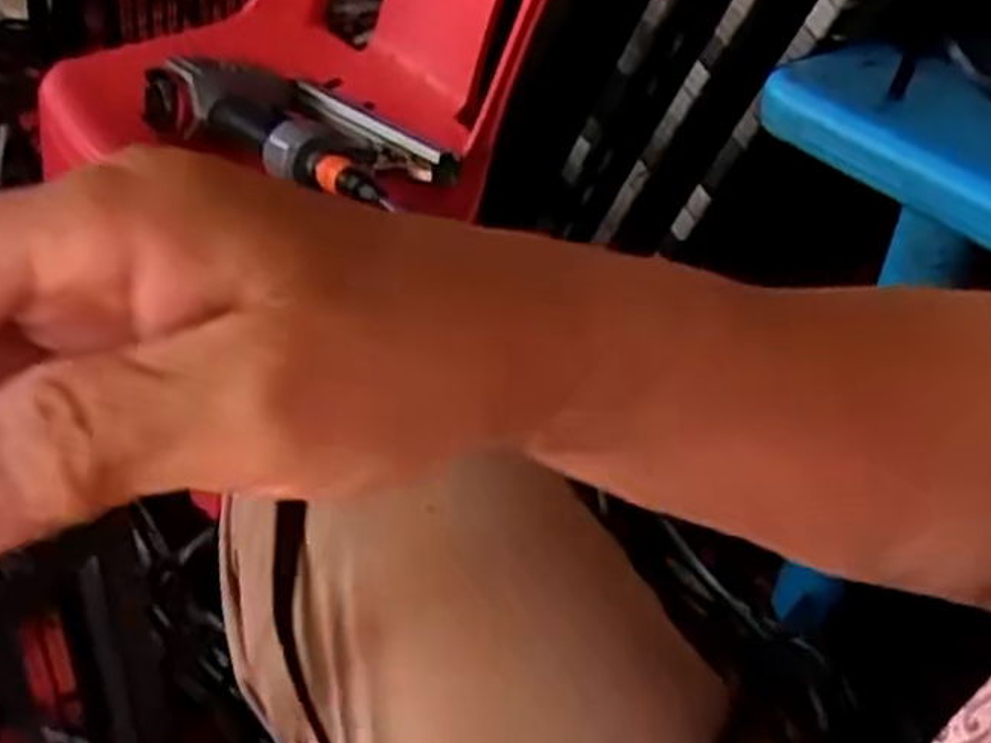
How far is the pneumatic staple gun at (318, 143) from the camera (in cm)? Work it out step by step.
Opposite edges: (145, 77), (449, 178)
Physical size ≈ 25.2 cm
Size in pixels = √((449 - 145)² + (178 - 77)²) = 320 px
Focal length ≈ 1170 px
Depth = focal length · physical size / size in pixels = 1170 · 25.2 / 320 = 92.1 cm
